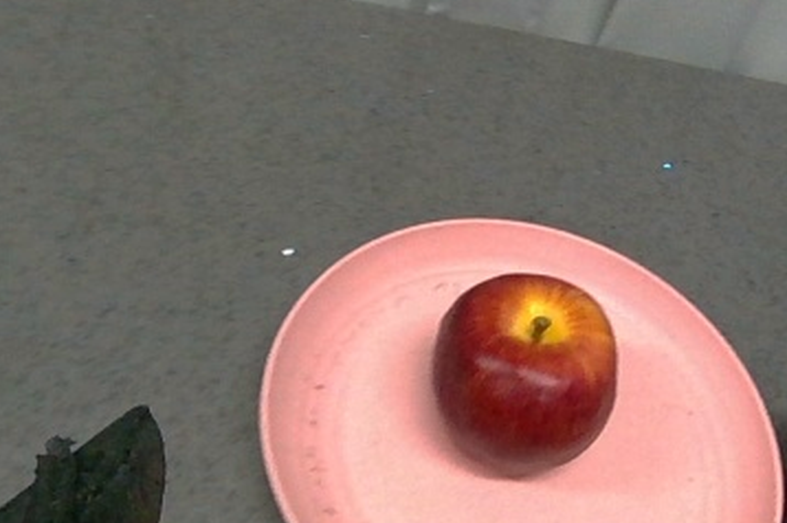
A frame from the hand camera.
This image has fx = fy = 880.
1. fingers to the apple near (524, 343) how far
Looks like 23.8 centimetres.
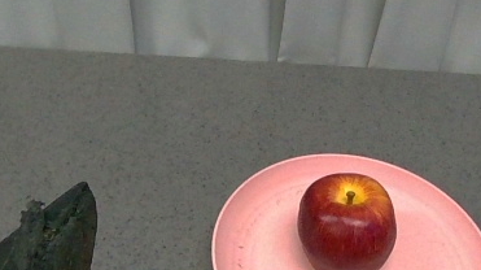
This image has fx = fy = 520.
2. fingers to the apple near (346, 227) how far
Looks like 28.9 centimetres.
